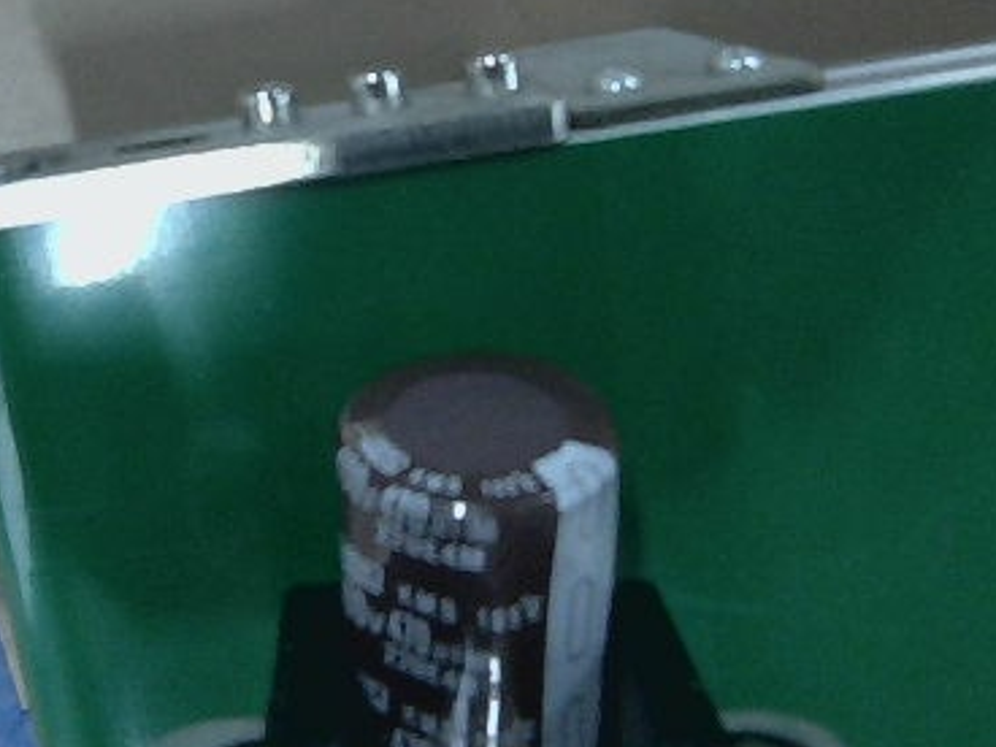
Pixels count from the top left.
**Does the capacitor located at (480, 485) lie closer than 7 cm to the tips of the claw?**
yes

